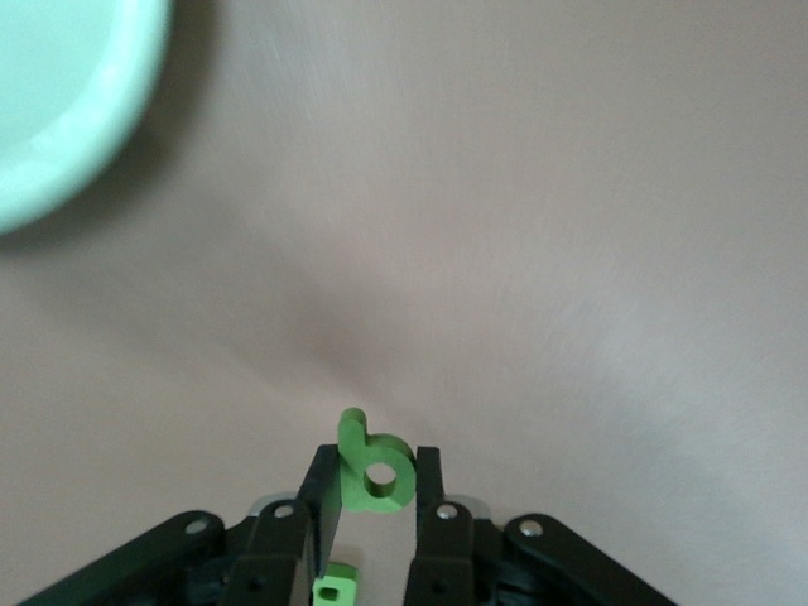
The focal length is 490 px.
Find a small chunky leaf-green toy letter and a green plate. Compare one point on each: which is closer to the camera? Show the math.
Small chunky leaf-green toy letter: at (362, 451), depth ≈ 15.5 cm
Green plate: at (80, 59), depth ≈ 18.2 cm
Depths: 15.5 < 18.2
Answer: small chunky leaf-green toy letter
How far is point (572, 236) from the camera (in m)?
0.20
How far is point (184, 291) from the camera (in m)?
0.20
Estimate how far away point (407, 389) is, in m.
0.21
